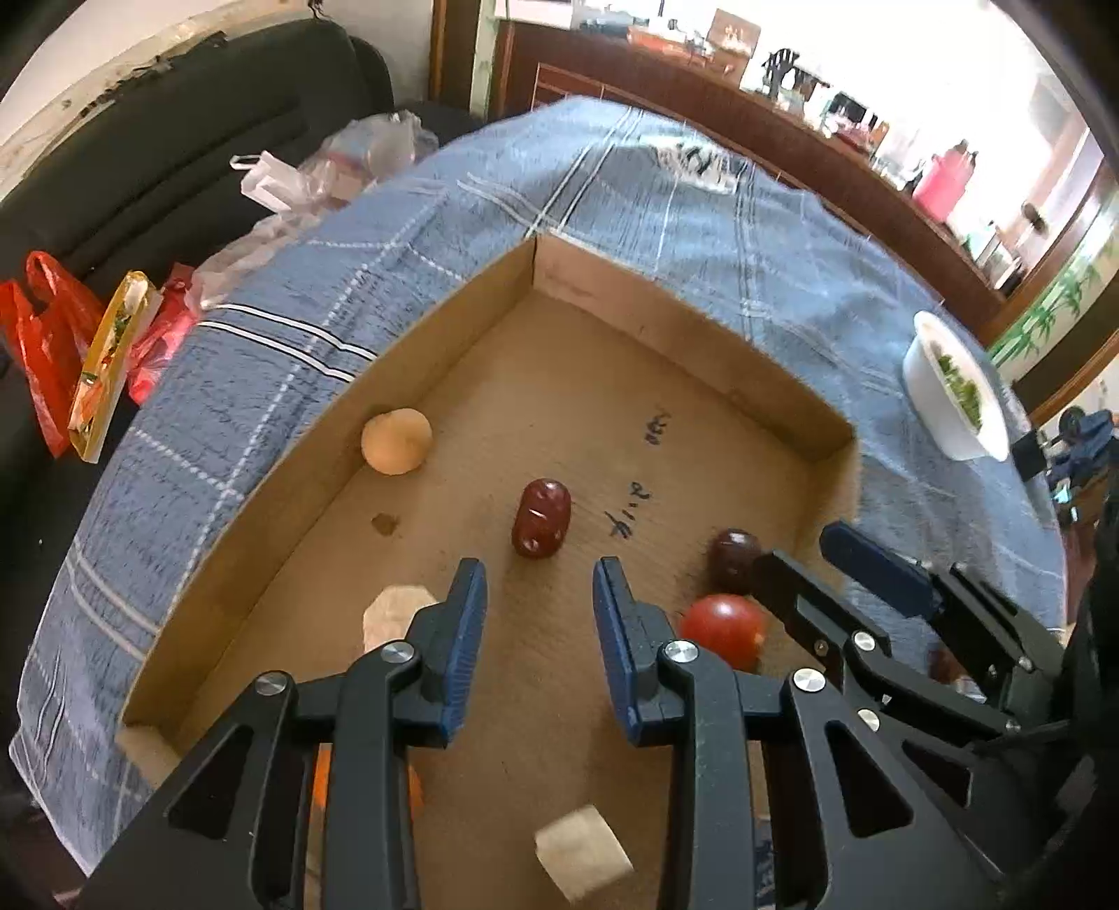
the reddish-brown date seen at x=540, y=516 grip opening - 20 mm
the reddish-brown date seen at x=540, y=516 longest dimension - 30 mm
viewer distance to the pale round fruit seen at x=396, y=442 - 158 mm
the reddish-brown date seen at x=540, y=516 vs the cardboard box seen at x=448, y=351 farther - the cardboard box
